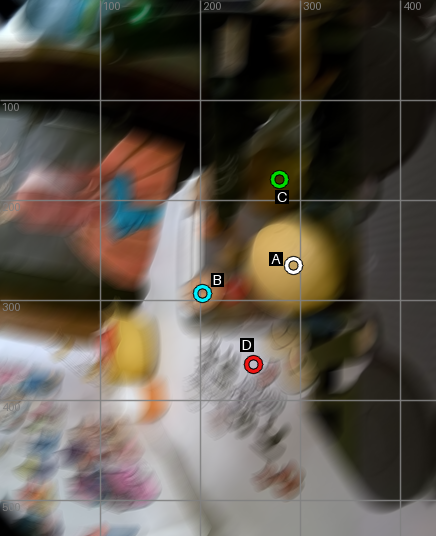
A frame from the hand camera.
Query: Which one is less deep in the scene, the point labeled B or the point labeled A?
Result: point labeled A
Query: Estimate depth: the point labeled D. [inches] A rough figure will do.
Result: 9
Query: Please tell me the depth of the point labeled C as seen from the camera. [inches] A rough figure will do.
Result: 7
